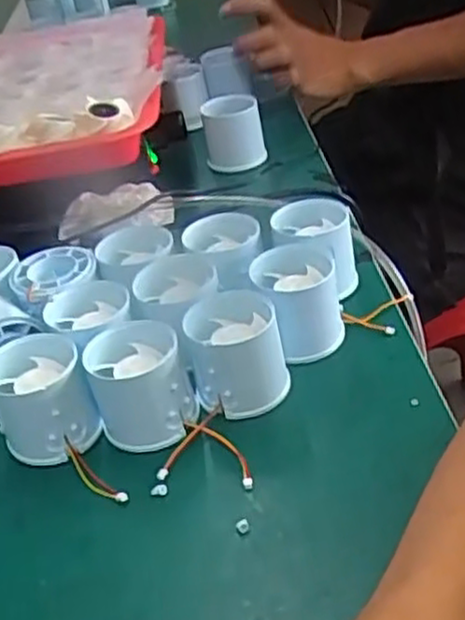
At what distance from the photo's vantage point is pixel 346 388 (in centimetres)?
42.6

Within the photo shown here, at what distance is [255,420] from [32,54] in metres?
0.50

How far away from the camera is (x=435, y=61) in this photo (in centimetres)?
75.3

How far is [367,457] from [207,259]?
0.16m

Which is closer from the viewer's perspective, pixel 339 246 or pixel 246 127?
pixel 339 246

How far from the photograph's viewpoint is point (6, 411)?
394 mm

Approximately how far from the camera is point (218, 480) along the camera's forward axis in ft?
1.25

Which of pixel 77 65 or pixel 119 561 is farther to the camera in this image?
pixel 77 65

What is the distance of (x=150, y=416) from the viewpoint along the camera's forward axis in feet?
1.32

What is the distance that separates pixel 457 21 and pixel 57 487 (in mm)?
603

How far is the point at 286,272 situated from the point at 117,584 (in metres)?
0.21

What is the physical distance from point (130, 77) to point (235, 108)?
9.2 cm

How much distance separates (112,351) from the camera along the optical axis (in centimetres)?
42.4

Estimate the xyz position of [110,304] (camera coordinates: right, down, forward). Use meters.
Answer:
(-0.074, -0.003, 0.467)

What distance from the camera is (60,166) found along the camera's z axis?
21.98 inches

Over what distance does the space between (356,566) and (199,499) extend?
0.291ft

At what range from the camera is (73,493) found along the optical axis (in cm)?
39.3

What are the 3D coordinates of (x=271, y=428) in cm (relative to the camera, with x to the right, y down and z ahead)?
(2.1, 6.5, 40.9)

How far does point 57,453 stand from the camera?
0.41 metres

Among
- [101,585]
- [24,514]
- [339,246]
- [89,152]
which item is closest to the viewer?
[101,585]

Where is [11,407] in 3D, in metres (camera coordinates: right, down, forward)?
(-0.114, 0.051, 0.392)

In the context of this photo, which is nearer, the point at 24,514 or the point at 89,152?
the point at 24,514

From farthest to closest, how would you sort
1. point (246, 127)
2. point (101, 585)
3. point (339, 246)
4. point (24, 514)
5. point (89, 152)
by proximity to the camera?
1. point (246, 127)
2. point (89, 152)
3. point (339, 246)
4. point (24, 514)
5. point (101, 585)
